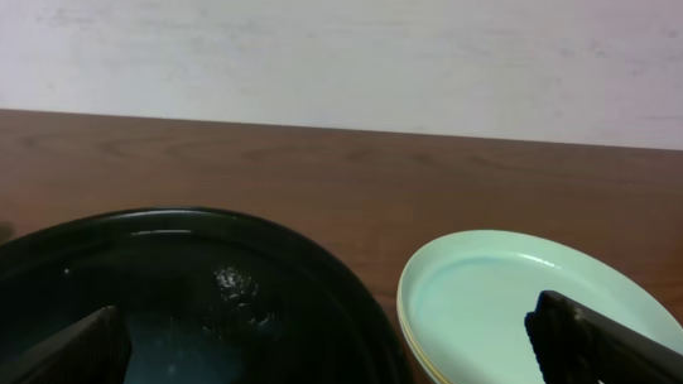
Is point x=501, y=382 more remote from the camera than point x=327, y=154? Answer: no
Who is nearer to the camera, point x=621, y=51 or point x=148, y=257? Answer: point x=148, y=257
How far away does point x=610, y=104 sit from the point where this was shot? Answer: approximately 604 mm
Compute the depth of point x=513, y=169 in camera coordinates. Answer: approximately 543 mm
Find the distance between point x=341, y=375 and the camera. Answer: approximately 267 mm
